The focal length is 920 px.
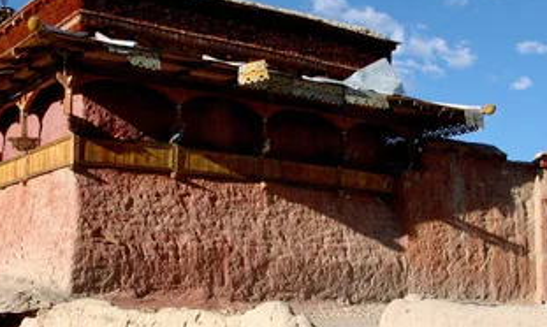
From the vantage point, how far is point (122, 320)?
33.0 ft

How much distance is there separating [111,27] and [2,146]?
10.7ft

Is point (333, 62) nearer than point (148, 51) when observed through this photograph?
No

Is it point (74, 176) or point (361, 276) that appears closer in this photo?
point (74, 176)

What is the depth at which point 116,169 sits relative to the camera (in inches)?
555

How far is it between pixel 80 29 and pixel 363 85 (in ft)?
17.0

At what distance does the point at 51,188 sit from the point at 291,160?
416 centimetres

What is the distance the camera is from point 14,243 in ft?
48.8

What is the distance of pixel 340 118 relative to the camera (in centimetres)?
1664

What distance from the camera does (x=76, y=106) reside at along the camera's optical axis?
14.1 m

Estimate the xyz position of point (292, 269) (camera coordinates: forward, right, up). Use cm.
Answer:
(1532, 32, -177)

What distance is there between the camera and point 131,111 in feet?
47.7

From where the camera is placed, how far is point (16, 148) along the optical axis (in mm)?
15453

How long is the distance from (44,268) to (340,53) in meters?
8.24

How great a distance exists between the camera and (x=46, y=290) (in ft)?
42.9

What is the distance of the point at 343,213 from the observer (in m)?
16.5

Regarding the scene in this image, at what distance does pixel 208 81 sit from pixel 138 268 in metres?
3.20

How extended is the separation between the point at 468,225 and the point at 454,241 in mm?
477

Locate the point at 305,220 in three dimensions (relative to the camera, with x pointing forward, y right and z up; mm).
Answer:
(15853, 539, -980)

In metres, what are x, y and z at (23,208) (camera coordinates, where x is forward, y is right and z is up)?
(14.99, -4.11, -0.73)
